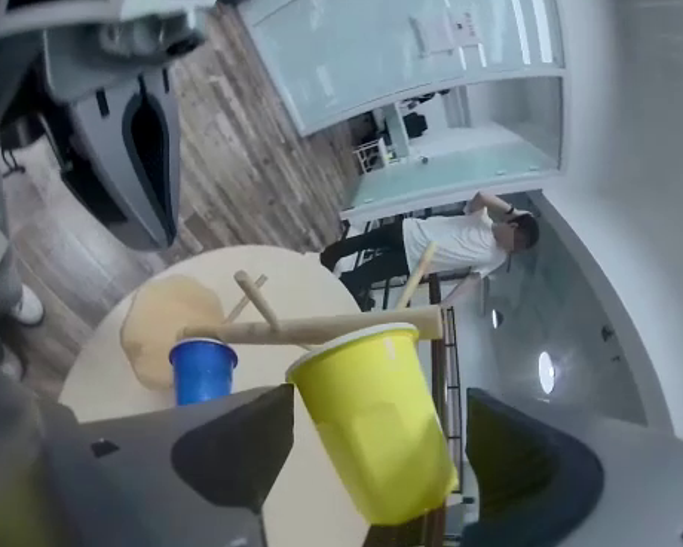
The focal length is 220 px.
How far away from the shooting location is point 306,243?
189.9cm

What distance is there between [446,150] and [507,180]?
1.270 metres

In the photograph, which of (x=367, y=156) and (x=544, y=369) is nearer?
(x=544, y=369)

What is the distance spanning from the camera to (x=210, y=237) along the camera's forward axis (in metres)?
1.156

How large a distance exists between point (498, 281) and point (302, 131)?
16.075ft

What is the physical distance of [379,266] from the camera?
1546 mm

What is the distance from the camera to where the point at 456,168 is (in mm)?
2114

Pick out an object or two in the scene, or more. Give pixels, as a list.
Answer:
- yellow cup (376, 418)

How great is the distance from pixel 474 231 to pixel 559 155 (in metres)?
1.413

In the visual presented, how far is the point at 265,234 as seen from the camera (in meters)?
1.510

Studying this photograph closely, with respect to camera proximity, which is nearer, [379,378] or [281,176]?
[379,378]

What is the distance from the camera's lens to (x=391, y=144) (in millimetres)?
3195

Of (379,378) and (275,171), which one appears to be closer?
(379,378)

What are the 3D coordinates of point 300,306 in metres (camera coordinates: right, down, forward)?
(-0.100, 0.081, 0.549)

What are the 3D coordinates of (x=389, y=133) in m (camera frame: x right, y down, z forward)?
(0.678, -2.162, 3.083)

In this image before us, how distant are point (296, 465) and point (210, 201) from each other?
1277 millimetres

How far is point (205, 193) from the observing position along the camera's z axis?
1.148 metres

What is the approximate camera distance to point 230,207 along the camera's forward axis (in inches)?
50.84
